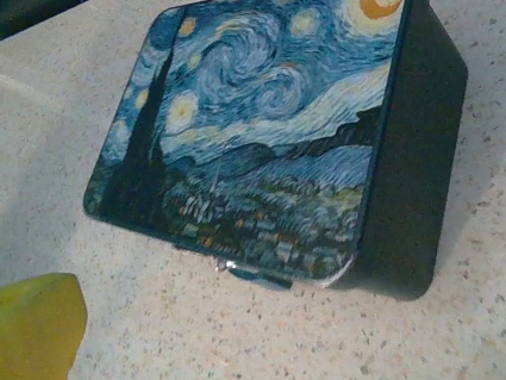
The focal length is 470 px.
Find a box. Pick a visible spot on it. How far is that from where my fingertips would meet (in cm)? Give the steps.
Where the fingertips would meet: pixel (313, 295), depth ≈ 9.3 cm
Box: pixel (281, 118), depth ≈ 19.0 cm
Ahead = object depth - fingertip depth = 19.0 - 9.3 = 9.7 cm
Right of the fingertips ≈ -1.2 cm
Down from the fingertips ≈ -3.6 cm
Distance = √(ahead² + right² + down²) = √(9.7² + (-1.2)² + (-3.6)²) = 10.4 cm
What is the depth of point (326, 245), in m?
0.156
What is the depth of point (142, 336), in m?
0.292
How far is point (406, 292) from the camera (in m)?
0.191
